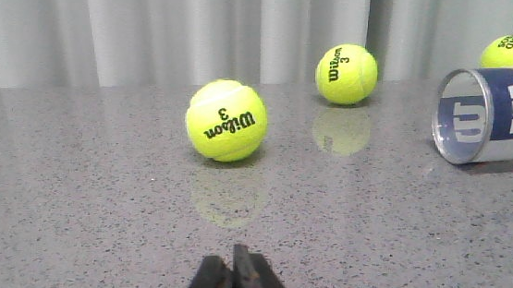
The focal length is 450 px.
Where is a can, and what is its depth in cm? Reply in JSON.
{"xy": [495, 138], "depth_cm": 30.5}
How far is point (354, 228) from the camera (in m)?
0.28
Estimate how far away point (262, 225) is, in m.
0.29
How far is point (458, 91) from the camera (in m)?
0.36
